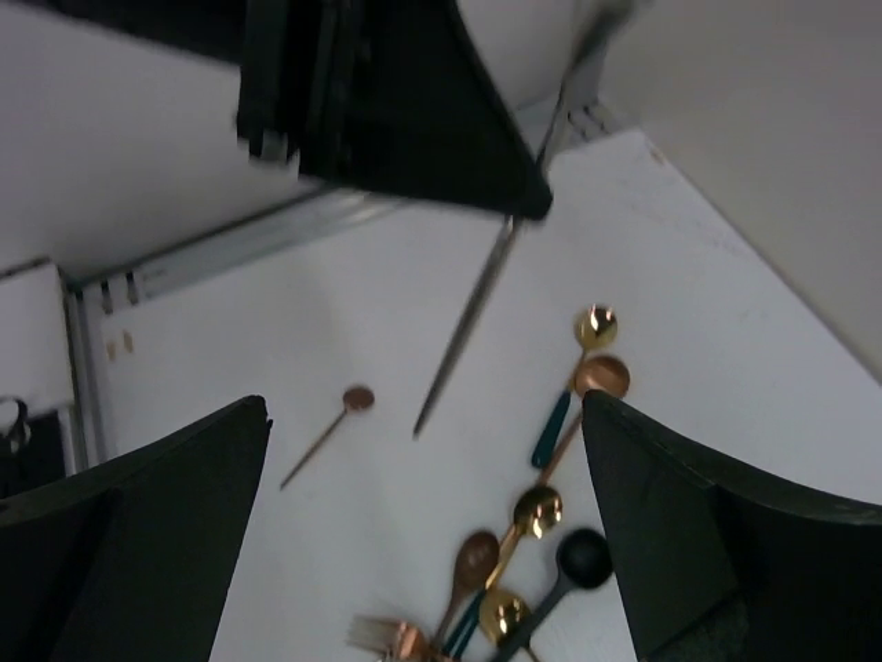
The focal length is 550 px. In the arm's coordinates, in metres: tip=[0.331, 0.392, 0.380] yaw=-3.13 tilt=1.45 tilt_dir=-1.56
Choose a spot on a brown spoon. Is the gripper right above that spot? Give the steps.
Brown spoon: at (478, 552)
Going straight down, the gripper lands at: (445, 593)
Offset right in the picture ≈ 0.028 m
Offset up in the picture ≈ 0.028 m
Picture right, in the arm's axes = (cos(yaw), sin(yaw)) = (cos(-3.13), sin(-3.13)) = (-1.000, -0.012)
Picture up, in the arm's axes = (-sin(yaw), cos(yaw)) = (0.012, -1.000)
Move = offset right · picture right + offset up · picture up = 0.028 · (-1.000, -0.012) + 0.028 · (0.012, -1.000) = (-0.028, -0.028) m
New position = tip + move = (0.331, 0.392) + (-0.028, -0.028) = (0.303, 0.364) m
Distance to move = √((-0.028)² + (-0.028)²) = 0.040 m
Lined up (within 0.02 m)? 0.040 ≥ 0.02, so no
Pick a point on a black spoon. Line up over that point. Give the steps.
Black spoon: at (583, 552)
Going straight down, the gripper lands at: (445, 593)
Offset right in the picture ≈ 0.112 m
Offset up in the picture ≈ 0.025 m
Picture right, in the arm's axes = (cos(yaw), sin(yaw)) = (cos(-3.13), sin(-3.13)) = (-1.000, -0.012)
Picture up, in the arm's axes = (-sin(yaw), cos(yaw)) = (0.012, -1.000)
Move = offset right · picture right + offset up · picture up = 0.112 · (-1.000, -0.012) + 0.025 · (0.012, -1.000) = (-0.112, -0.026) m
New position = tip + move = (0.331, 0.392) + (-0.112, -0.026) = (0.219, 0.366) m
Distance to move = √((-0.112)² + (-0.026)²) = 0.115 m
Lined up before the move (within 0.02 m)? 0.115 ≥ 0.02, so no
